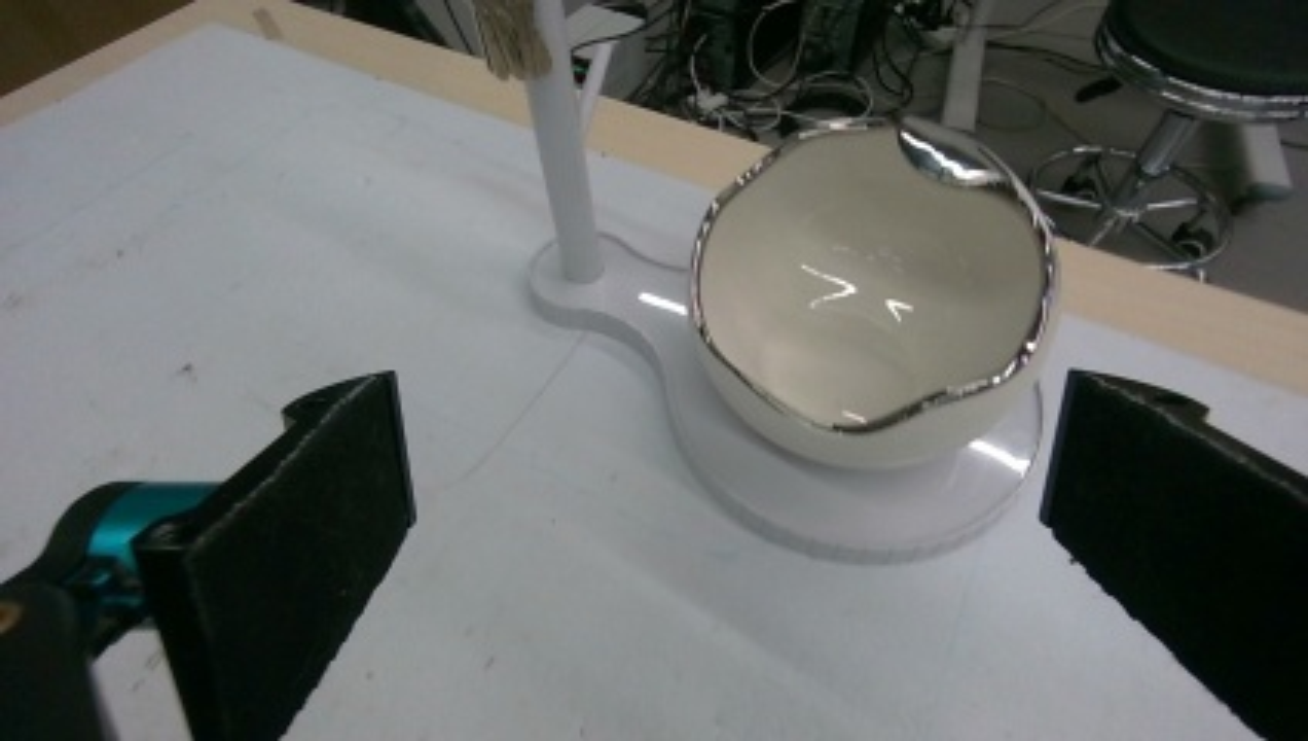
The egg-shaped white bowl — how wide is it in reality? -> About 12.4 centimeters
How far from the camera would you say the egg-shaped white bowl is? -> About 30.0 centimeters
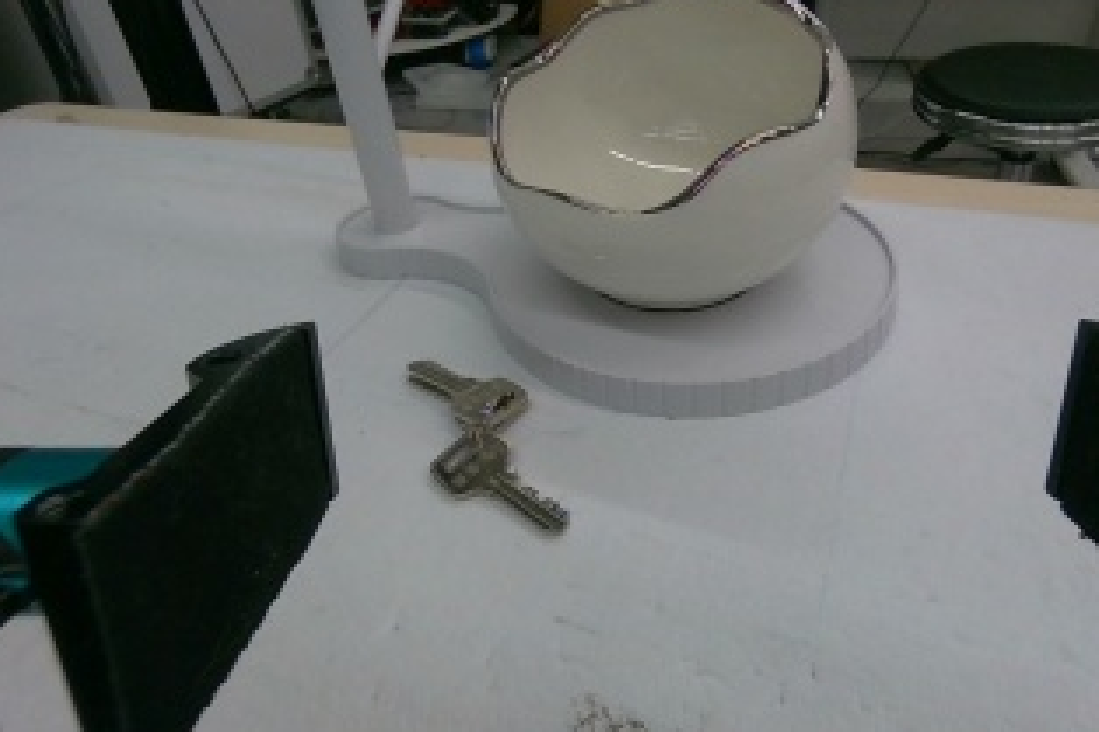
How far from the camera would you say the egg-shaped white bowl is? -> About 33.1 centimeters
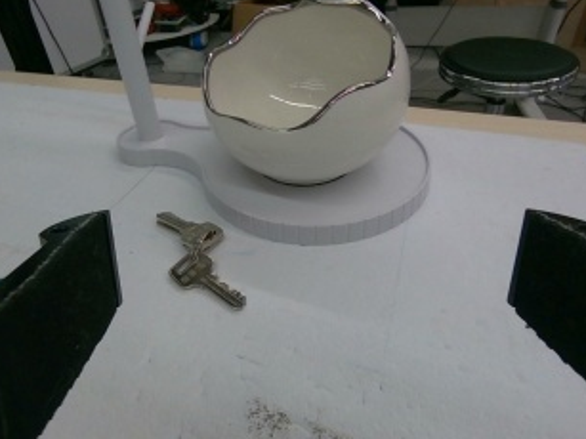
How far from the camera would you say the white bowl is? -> About 32.0 centimeters
